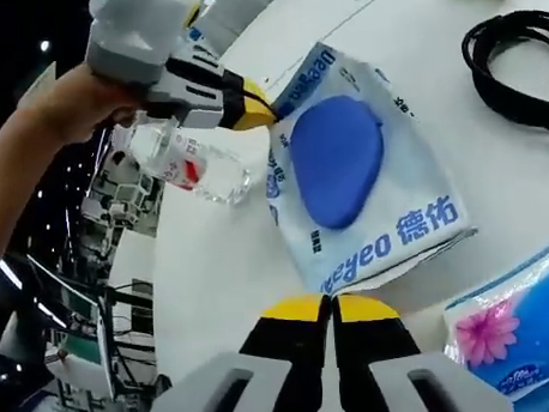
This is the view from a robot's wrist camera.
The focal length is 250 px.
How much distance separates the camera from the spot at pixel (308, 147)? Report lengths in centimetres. 19.8 cm
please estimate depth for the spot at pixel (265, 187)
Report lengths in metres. 0.311 m
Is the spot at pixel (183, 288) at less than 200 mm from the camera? No
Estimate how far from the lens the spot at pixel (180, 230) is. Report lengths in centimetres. 52.4 cm
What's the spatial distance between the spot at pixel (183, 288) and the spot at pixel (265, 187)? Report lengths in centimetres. 26.6 cm
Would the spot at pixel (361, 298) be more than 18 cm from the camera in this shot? No
